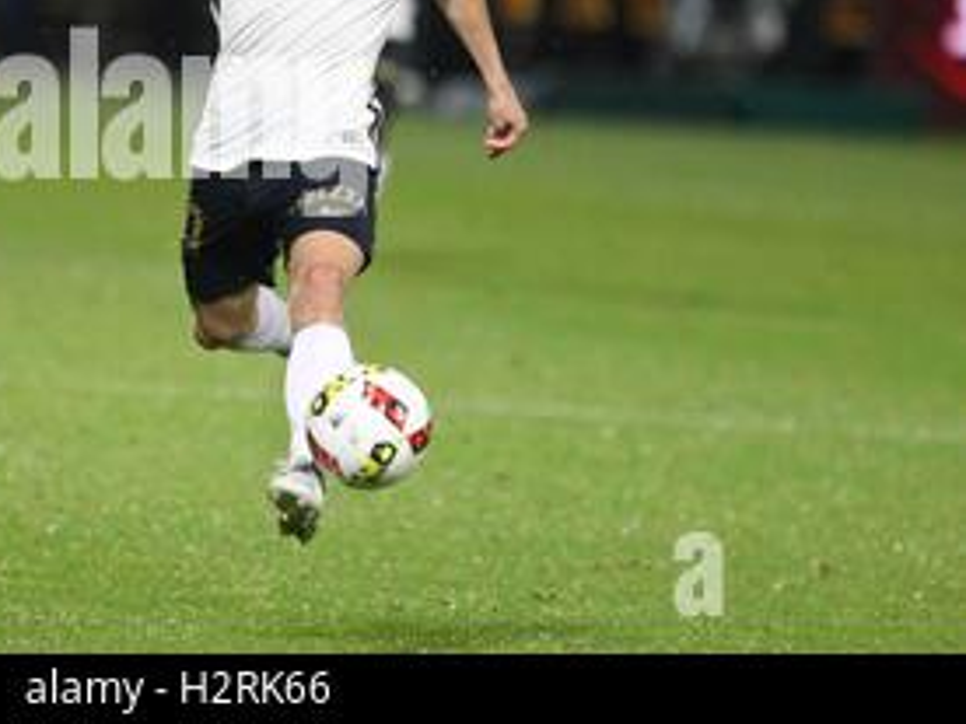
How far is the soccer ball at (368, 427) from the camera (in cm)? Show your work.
Endpoints: (305, 427), (433, 427)
Real size ≈ 29.3 cm
Size in pixels = 433 - 305 = 128 px
Focal length ≈ 3930 px
Depth = focal length × real size / size in pixels = 3930 × 29.3 / 128 = 899.6 cm
